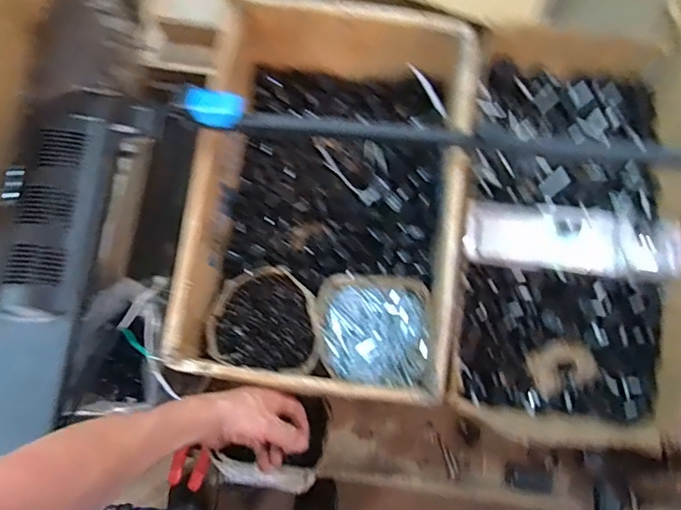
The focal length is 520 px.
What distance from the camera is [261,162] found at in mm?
838

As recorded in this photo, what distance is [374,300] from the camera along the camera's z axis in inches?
29.29

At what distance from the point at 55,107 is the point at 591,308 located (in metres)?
0.771

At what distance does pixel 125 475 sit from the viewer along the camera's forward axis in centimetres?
47.1

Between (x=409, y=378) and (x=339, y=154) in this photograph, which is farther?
(x=339, y=154)

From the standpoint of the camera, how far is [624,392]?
0.737m

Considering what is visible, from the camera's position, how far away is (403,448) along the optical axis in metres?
0.804

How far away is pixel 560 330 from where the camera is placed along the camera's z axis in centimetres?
77.7

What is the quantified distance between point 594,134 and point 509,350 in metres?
0.383

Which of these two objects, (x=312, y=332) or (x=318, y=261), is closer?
(x=312, y=332)

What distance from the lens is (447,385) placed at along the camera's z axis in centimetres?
63.4

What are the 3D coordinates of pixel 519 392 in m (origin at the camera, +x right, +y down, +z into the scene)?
(0.264, 0.203, 0.752)

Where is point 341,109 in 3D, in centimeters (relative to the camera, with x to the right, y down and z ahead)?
(0.2, -23.8, 86.2)

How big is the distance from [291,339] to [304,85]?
41.5 cm

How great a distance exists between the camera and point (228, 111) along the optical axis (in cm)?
61.6

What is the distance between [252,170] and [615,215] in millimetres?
552

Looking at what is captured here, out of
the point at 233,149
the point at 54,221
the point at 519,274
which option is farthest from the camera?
the point at 233,149

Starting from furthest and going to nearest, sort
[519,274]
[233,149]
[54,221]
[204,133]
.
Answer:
[233,149]
[519,274]
[204,133]
[54,221]

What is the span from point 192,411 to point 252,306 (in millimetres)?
225

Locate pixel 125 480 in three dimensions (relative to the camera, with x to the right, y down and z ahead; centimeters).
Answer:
(-20.1, 21.2, 47.1)

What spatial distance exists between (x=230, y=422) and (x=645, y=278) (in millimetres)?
615

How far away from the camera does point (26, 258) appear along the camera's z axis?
0.575 meters
